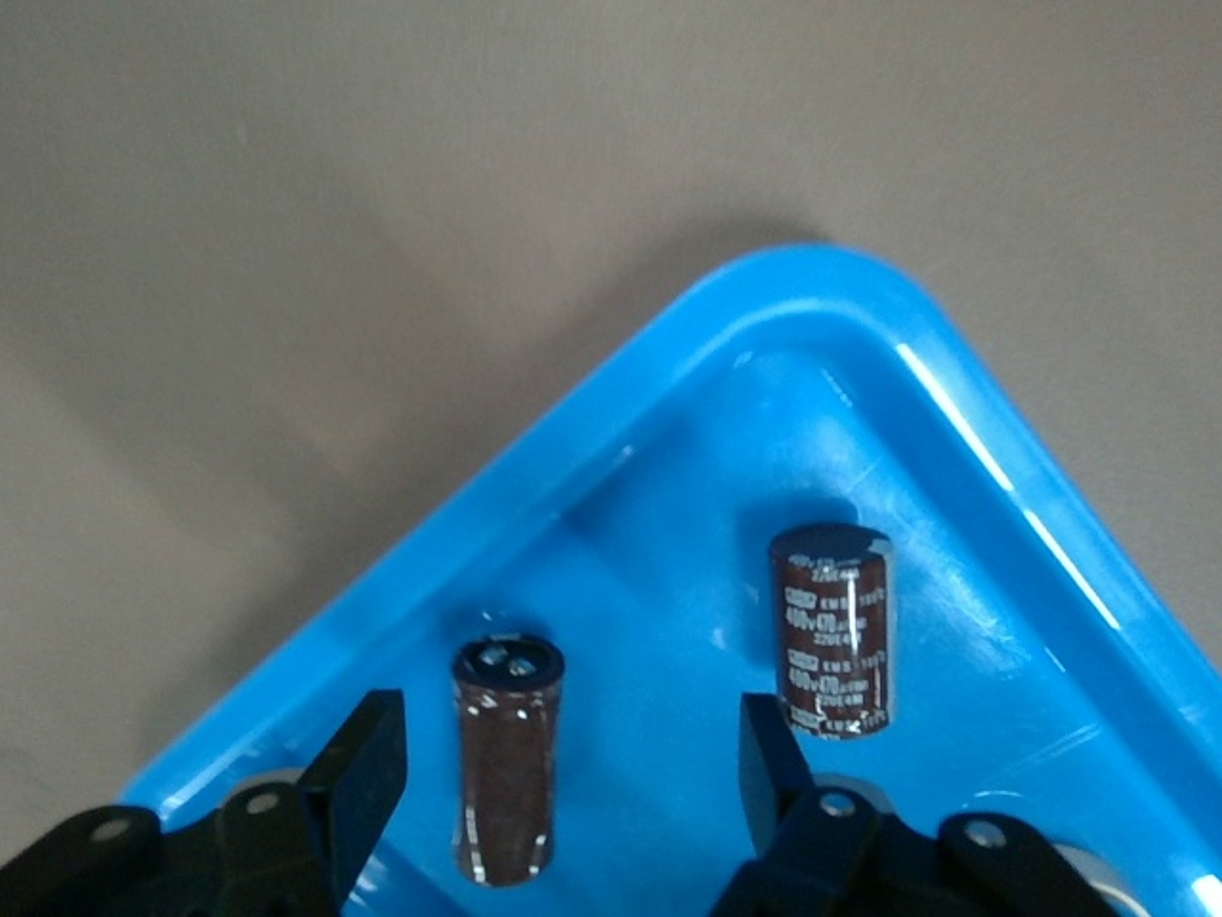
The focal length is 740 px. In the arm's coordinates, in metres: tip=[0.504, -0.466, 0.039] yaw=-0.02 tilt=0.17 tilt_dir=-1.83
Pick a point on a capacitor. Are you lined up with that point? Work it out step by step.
Capacitor: at (508, 755)
Spot straight below the gripper: (585, 654)
Error right in the picture: about -0.018 m
Error up in the picture: about -0.013 m
Picture right, in the arm's axes = (cos(yaw), sin(yaw)) = (cos(-0.02), sin(-0.02)) = (1.000, -0.020)
Picture up, in the arm's axes = (-sin(yaw), cos(yaw)) = (0.020, 1.000)
Move = error right * picture right + error up * picture up = -0.018 * (1.000, -0.020) + (-0.013) * (0.020, 1.000) = (-0.018, -0.013) m
New position = tip + move = (0.504, -0.466) + (-0.018, -0.013) = (0.486, -0.479) m
Length of the move = sqrt((-0.018)^2 + (-0.013)^2) = 0.022 m
Lined up (within 0.02 m)? 0.022 >= 0.02, so no
